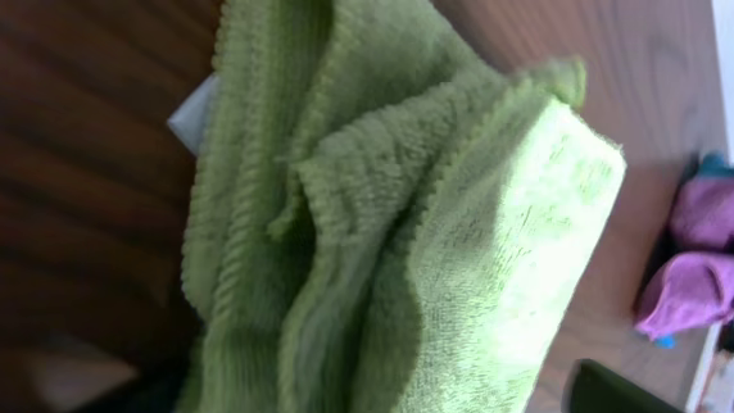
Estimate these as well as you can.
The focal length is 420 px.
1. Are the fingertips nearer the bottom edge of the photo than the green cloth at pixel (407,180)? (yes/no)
Yes
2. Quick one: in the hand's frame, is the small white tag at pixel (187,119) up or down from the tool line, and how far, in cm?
Up: 5.5 cm
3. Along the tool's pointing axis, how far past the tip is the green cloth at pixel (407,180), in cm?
0.8 cm
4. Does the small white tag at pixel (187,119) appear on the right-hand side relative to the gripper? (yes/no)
No
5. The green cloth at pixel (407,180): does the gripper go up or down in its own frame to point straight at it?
Up
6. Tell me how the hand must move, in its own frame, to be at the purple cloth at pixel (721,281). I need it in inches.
Right: 12.4 in, down: 5.3 in, forward: 9.8 in
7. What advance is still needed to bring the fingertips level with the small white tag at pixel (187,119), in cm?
1.5 cm
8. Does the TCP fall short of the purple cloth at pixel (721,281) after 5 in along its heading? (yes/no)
Yes
